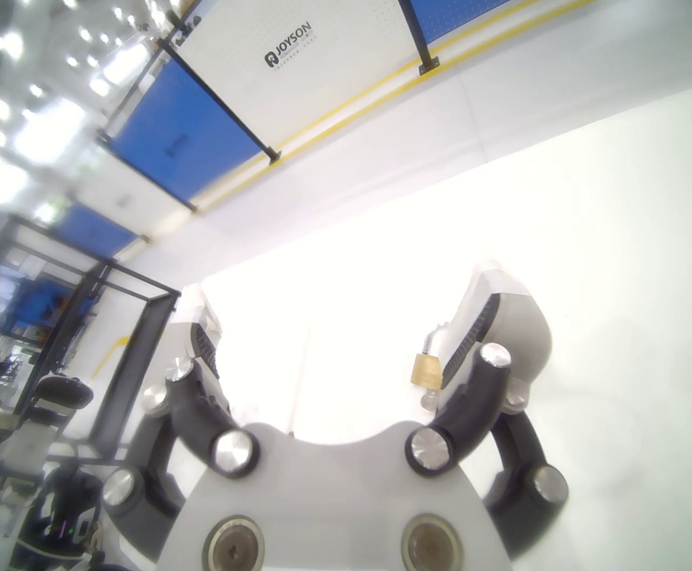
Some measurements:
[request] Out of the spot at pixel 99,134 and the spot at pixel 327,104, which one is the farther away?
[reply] The spot at pixel 99,134.
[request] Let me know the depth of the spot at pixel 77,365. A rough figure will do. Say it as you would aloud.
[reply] Ten feet.
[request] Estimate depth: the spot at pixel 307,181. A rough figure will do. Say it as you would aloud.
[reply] Six feet.
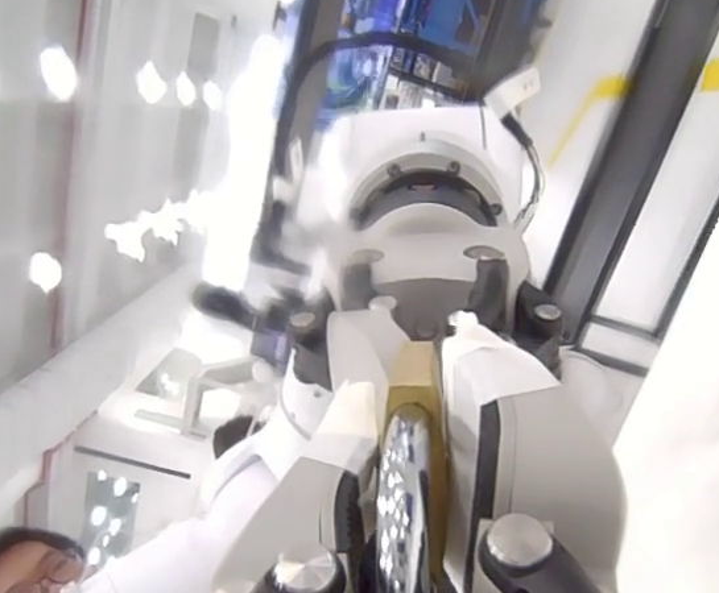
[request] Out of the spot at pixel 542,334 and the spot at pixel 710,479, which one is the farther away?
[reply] The spot at pixel 710,479.
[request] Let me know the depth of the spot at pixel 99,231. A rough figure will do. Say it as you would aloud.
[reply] Twenty feet.
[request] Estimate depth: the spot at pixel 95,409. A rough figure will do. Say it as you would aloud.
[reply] Nineteen feet.
